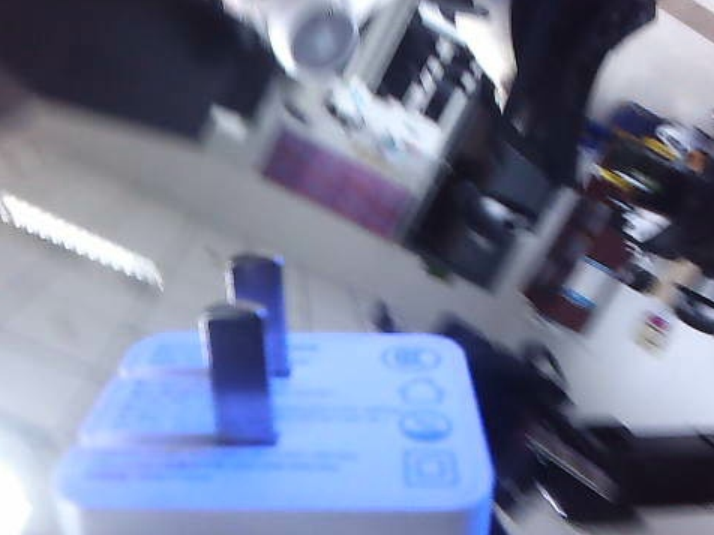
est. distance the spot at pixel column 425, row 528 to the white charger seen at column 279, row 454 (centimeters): 2
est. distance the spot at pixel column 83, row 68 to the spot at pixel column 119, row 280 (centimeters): 320
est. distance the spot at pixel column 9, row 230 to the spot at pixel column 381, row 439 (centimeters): 465
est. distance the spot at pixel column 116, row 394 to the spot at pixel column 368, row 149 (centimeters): 594
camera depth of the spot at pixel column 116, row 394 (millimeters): 86
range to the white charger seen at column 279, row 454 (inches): 3
